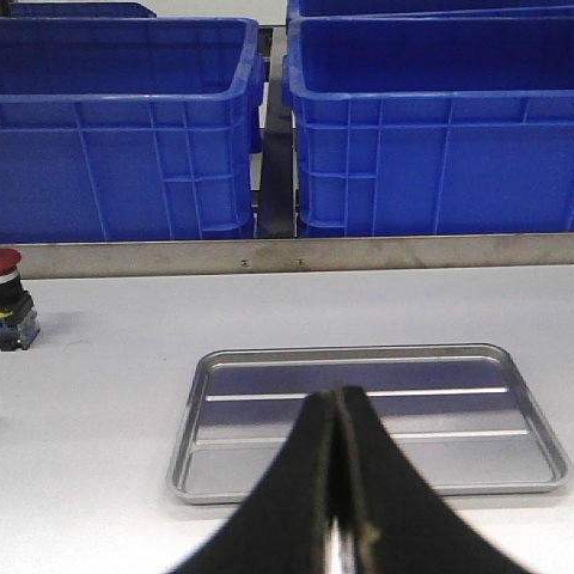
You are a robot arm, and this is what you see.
**Question:** Is the tray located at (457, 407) still farther away than 8 inches along the line the tool tip is pointing?
**Answer:** Yes.

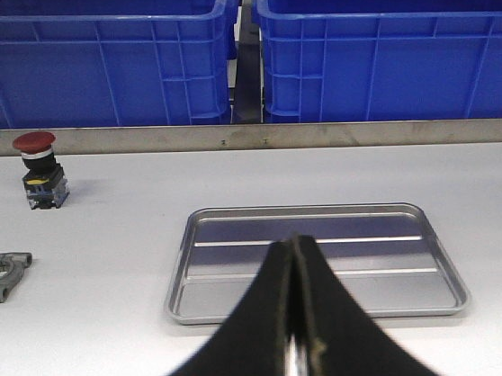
**Question:** Is the tray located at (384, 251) still farther away than 20 inches along the line the tool tip is pointing?
**Answer:** No.

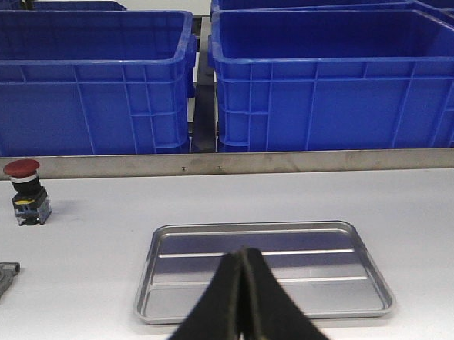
**Question:** Is the tray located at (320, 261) still farther away than 7 inches along the line the tool tip is pointing?
**Answer:** Yes.

